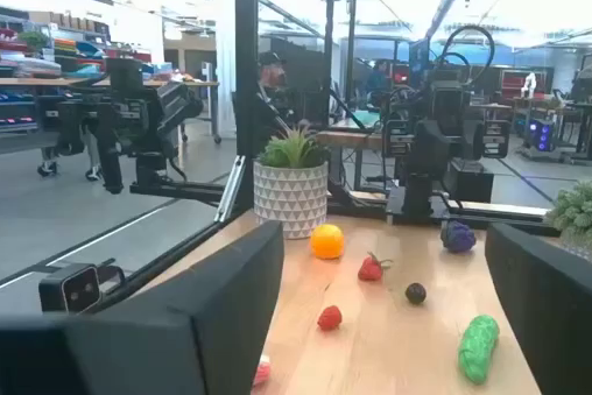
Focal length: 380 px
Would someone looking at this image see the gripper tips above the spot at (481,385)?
yes
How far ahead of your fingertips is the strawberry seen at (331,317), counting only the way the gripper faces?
9.4 in
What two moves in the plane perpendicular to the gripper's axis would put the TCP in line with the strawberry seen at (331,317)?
left 1.3 in, then down 9.0 in
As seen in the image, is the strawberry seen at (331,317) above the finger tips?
no
